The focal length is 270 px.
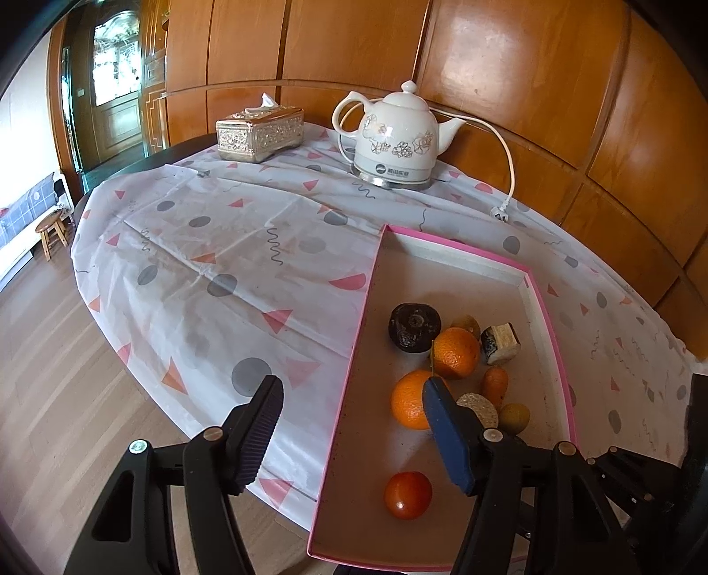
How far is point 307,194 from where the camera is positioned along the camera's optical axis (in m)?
0.371

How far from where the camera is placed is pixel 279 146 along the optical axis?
0.486m

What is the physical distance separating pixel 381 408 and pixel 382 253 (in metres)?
0.171

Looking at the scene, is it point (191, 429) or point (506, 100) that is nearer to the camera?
point (191, 429)

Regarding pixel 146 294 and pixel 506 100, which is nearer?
pixel 146 294

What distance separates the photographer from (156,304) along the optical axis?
0.696 feet

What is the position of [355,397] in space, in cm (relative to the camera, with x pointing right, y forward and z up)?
(0.2, 18.3, -6.2)

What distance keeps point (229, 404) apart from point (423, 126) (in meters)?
0.454

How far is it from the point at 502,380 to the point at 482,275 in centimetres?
15.1

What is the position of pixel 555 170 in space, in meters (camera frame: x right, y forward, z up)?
(0.403, 0.373, 0.274)

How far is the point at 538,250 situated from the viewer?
1.137ft

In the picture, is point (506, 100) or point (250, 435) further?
point (506, 100)

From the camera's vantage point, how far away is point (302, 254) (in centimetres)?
28.4

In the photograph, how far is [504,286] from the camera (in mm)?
288

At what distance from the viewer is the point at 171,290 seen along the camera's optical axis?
22.3 centimetres

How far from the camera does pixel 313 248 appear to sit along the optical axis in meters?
0.291

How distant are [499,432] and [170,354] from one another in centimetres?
23.7
